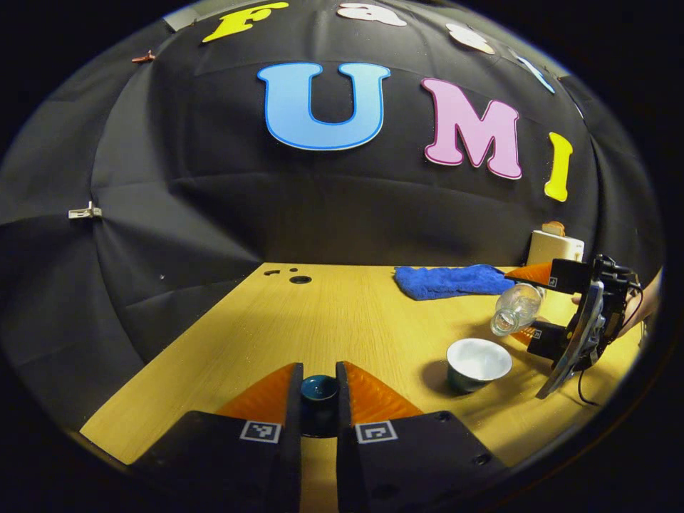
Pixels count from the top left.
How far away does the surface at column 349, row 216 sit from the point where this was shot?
Maybe 58.1 cm.
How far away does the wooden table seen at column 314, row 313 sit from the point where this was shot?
Maybe 39.7 cm.
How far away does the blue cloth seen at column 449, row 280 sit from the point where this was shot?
Maybe 51.2 cm.
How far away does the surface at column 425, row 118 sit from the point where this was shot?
Maybe 46.0 cm.
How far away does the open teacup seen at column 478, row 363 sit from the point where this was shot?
Maybe 21.3 cm.
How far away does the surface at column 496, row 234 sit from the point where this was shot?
Maybe 60.6 cm.
